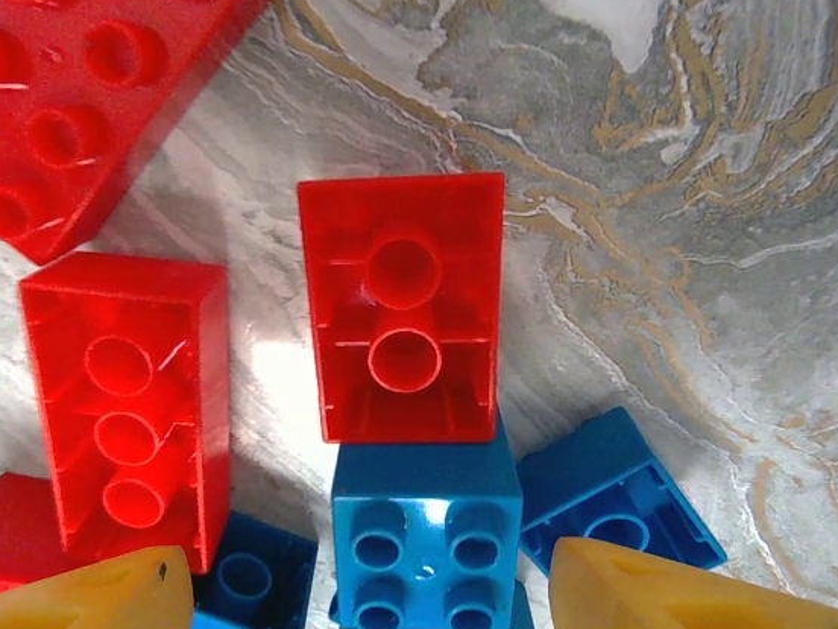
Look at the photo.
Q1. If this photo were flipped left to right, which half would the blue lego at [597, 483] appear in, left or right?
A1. Left

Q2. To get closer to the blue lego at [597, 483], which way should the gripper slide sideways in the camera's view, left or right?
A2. Right

